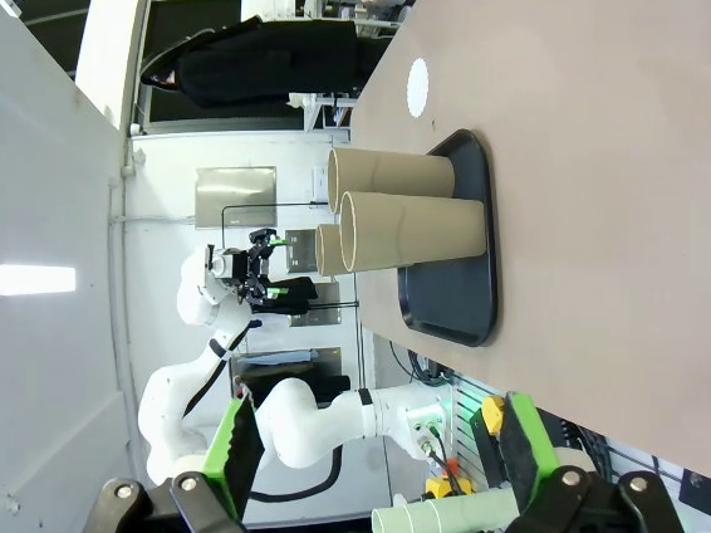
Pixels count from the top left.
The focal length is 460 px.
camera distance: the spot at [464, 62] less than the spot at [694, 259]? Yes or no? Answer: No
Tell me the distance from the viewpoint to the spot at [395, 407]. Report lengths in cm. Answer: Approximately 98cm
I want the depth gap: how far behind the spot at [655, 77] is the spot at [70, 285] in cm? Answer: Approximately 258cm
